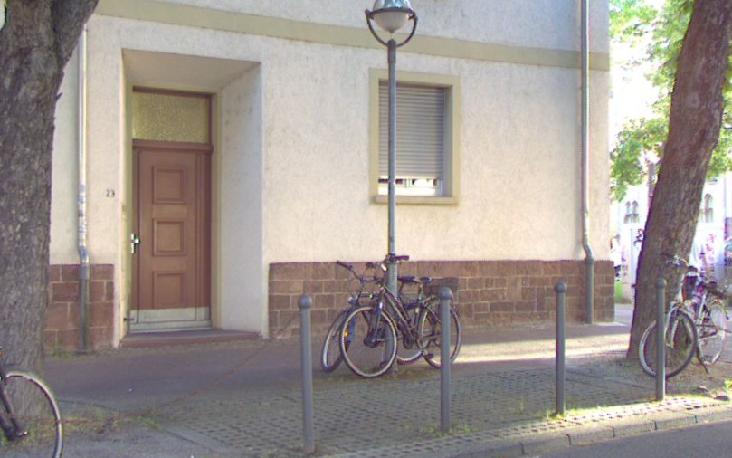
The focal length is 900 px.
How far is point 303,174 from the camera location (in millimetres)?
11711

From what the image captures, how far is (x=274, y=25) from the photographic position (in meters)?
11.5

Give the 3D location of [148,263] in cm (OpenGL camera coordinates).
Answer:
(-278, -43, -1122)

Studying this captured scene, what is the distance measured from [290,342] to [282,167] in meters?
2.19

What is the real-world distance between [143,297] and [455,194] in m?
4.62

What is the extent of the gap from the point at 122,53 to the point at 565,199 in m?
7.05

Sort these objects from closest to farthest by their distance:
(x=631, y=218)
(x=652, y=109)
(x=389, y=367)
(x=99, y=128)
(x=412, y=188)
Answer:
(x=389, y=367), (x=99, y=128), (x=412, y=188), (x=652, y=109), (x=631, y=218)

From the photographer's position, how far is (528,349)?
1112 centimetres

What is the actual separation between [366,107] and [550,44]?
329 centimetres

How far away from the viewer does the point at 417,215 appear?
500 inches

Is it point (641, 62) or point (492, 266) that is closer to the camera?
point (492, 266)

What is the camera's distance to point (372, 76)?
12.3 metres

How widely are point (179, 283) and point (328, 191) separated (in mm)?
2286

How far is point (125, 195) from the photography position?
34.7ft

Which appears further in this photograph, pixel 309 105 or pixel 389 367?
pixel 309 105

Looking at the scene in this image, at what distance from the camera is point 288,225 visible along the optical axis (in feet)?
38.0

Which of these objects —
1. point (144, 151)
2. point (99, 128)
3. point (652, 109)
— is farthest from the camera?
point (652, 109)

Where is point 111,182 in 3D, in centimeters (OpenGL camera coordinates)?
(-296, 52, -1014)

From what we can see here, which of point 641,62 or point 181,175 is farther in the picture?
point 641,62

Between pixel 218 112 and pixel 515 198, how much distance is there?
15.2 ft

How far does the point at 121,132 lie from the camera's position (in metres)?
10.3

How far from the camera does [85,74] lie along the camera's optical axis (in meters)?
9.88

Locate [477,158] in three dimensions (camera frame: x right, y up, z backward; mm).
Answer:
(1566, 977, -13229)
